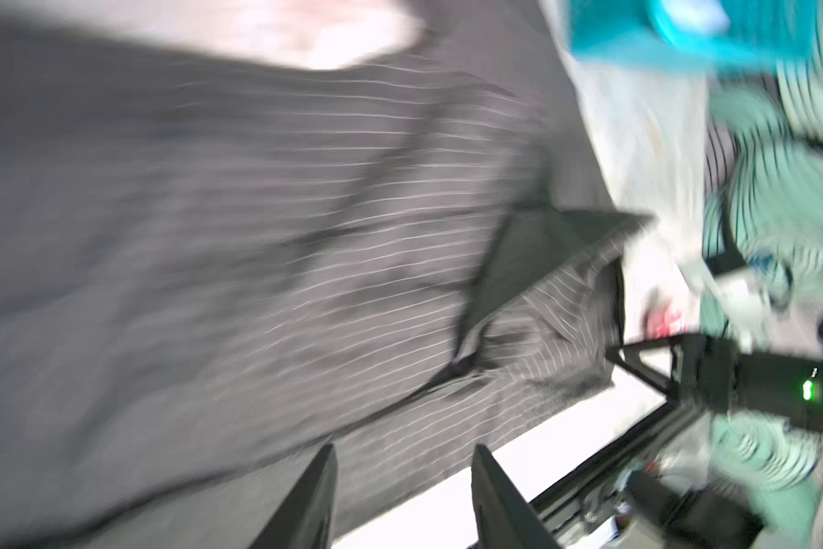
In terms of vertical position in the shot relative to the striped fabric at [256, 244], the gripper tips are further down.
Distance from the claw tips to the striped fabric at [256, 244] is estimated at 7.4 in.
